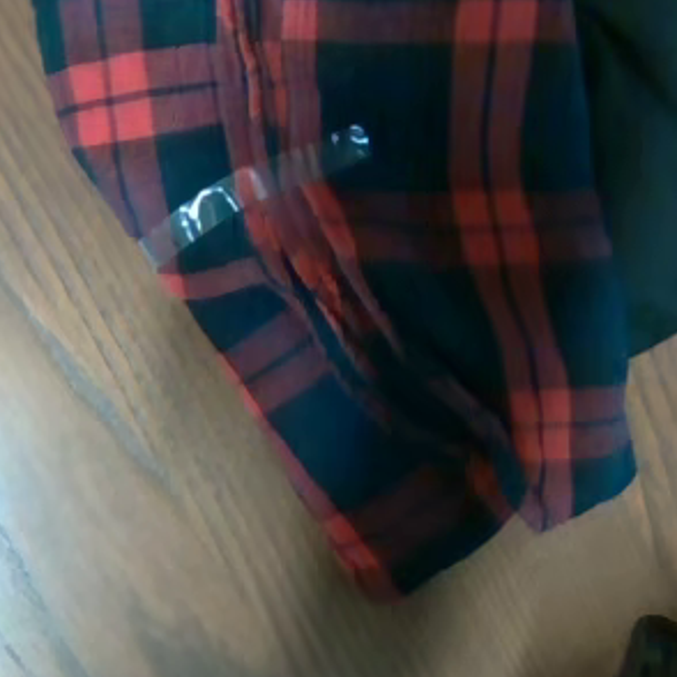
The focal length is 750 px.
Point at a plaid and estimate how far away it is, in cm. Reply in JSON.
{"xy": [399, 291], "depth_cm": 27.1}
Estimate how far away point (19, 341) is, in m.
0.288
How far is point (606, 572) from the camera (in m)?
0.363
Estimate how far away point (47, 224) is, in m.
0.287
